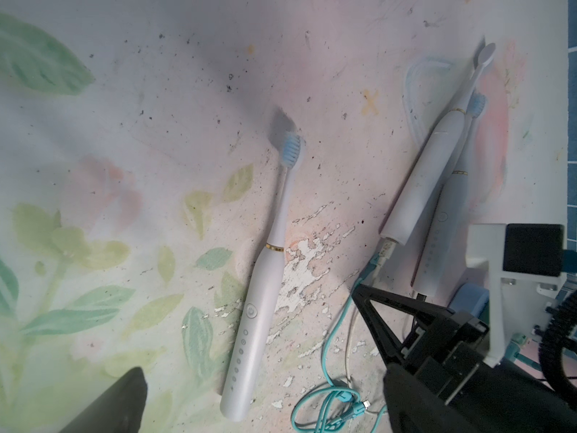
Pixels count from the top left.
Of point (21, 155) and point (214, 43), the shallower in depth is point (21, 155).
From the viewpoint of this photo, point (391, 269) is 287 mm away.
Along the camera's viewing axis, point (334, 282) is 242 mm out.
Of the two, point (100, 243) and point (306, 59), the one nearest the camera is point (100, 243).
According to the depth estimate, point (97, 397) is 143 mm from the camera.
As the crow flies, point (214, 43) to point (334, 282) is 205 mm.
